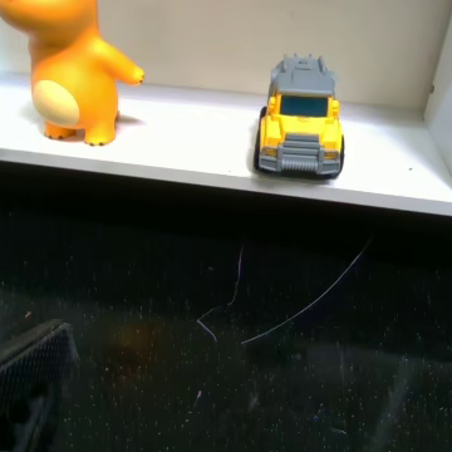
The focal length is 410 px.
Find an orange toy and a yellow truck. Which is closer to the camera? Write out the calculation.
Orange toy: pixel (79, 64), depth ≈ 30.0 cm
Yellow truck: pixel (299, 146), depth ≈ 26.8 cm
Depths: 26.8 < 30.0
Answer: yellow truck
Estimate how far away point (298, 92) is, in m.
0.26
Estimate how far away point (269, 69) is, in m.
0.45
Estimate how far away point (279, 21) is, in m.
0.42
